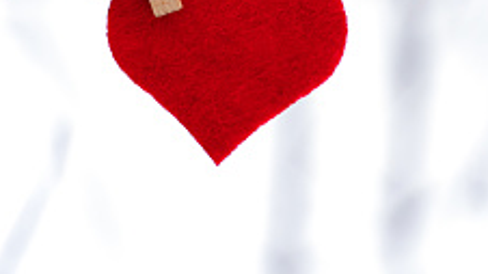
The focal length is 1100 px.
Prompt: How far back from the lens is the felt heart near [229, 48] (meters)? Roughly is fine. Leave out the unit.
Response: 0.26

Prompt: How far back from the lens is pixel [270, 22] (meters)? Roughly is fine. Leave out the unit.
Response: 0.26

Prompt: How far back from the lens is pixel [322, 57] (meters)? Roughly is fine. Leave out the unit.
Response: 0.26

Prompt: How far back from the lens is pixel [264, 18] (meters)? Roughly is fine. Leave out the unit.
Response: 0.26

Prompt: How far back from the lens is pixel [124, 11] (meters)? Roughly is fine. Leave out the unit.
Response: 0.25

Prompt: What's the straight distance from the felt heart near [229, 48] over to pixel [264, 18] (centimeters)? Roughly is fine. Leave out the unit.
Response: 1

